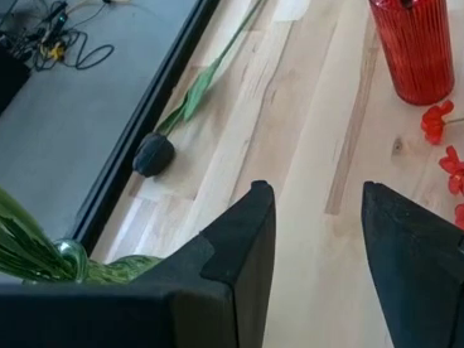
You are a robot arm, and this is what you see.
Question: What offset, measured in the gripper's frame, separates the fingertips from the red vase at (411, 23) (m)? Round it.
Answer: You'd move 0.08 m to the right, 0.03 m up and 0.19 m forward.

